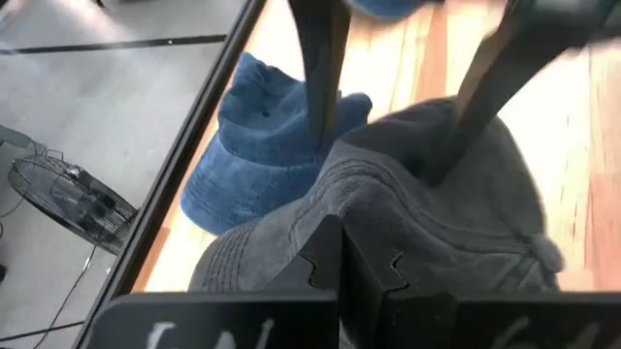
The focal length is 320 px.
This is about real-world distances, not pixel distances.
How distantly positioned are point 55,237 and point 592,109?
222.4 centimetres

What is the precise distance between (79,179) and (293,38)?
1.076m

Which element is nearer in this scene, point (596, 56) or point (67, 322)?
point (596, 56)

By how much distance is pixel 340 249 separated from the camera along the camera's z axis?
0.079m

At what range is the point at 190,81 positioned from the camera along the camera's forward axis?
198.5 centimetres

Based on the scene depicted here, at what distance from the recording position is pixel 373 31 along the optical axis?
375mm

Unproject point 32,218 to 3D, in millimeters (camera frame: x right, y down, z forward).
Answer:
(-1666, 244, 1846)

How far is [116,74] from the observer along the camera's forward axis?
233.5 centimetres

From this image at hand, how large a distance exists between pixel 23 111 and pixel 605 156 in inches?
138.81

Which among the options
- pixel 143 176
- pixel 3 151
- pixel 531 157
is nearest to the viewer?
pixel 531 157

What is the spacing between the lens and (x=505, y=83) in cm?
11.6

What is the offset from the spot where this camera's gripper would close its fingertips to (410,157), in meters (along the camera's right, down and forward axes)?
(0.035, -0.028, 0.035)

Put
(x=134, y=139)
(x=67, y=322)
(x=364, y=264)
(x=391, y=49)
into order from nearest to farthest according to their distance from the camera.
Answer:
1. (x=364, y=264)
2. (x=391, y=49)
3. (x=67, y=322)
4. (x=134, y=139)

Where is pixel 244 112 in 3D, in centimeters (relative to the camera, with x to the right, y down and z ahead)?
(-7.1, -6.7, 32.5)

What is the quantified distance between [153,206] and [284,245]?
10.36 inches

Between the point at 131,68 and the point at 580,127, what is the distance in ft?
8.817

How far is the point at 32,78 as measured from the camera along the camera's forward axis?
2.784m

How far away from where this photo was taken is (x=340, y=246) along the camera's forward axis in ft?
0.263

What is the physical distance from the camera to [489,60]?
0.117 metres

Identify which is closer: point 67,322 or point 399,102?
point 399,102

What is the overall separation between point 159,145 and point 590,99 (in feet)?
6.273

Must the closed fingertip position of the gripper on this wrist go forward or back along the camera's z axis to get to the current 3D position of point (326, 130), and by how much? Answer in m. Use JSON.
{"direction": "forward", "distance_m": 0.041}

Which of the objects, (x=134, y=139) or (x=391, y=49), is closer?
(x=391, y=49)

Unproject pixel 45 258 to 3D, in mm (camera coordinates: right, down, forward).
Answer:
(-1435, 433, 1664)

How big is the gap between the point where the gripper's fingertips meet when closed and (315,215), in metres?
0.026

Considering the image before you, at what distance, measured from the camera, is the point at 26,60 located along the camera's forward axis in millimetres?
2985

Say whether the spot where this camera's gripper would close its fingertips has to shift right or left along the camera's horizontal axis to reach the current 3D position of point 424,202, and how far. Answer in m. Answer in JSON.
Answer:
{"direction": "right", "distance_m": 0.040}
